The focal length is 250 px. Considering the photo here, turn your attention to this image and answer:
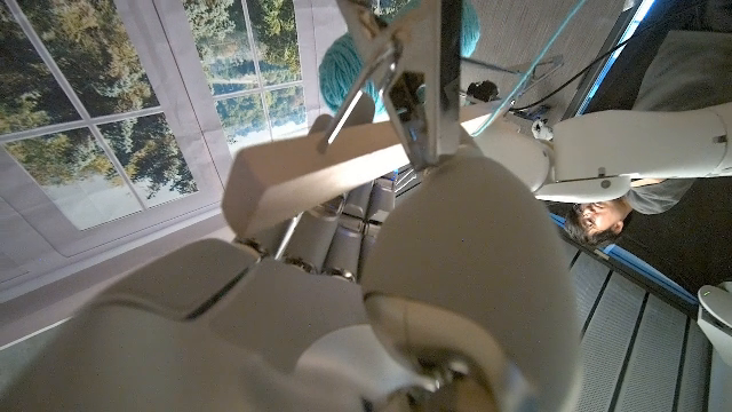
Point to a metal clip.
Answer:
(418, 92)

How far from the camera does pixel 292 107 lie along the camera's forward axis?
28.46 inches

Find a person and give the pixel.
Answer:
(606, 218)

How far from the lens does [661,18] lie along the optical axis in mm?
1185

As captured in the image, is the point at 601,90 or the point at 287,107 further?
the point at 601,90

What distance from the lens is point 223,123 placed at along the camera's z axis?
63.0 centimetres

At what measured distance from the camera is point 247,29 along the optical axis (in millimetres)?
567

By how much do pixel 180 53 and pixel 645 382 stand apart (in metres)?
2.38

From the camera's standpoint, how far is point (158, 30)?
1.565 ft

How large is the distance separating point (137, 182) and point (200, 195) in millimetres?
128

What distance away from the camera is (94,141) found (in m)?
0.50

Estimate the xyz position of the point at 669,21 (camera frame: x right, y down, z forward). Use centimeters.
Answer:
(137.7, -82.4, 117.3)

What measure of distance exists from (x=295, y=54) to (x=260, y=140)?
0.750 feet

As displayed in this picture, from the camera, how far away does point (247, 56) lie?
593mm

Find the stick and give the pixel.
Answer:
(333, 161)

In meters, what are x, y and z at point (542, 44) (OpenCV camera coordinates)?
(1.040, -0.954, 1.538)

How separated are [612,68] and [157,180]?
6.732 feet

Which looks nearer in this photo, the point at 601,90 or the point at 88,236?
the point at 88,236

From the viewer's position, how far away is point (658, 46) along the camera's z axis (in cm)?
122.3
